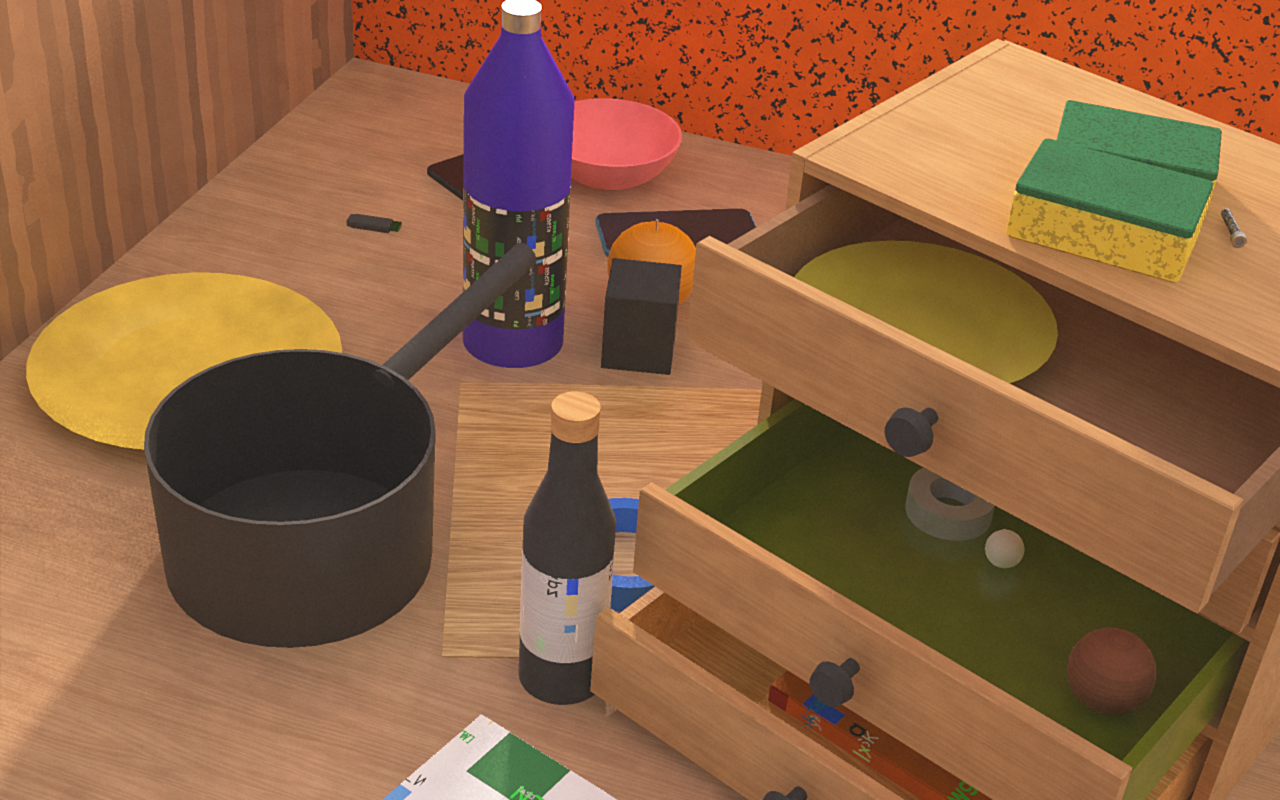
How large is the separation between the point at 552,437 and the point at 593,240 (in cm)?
61.7

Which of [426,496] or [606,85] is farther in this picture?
[606,85]

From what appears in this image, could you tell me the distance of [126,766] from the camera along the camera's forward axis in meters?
1.132

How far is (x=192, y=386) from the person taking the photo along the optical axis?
1279 millimetres

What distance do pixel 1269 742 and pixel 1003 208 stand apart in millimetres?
433

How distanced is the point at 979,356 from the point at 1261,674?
25.5cm

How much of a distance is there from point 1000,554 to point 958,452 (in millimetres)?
220

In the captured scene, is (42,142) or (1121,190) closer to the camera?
(1121,190)

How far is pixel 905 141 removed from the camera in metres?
1.139

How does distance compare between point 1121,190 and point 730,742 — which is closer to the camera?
point 1121,190

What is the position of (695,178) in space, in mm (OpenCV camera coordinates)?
(56, -225, 1793)

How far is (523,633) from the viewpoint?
1.181 meters

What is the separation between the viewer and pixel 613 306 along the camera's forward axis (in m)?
1.478

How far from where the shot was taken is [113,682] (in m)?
1.190

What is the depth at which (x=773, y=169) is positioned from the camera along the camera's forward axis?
5.965 feet

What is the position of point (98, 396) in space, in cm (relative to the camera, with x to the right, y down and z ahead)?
(-43.8, -0.3, 143.1)

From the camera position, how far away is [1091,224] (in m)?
1.020
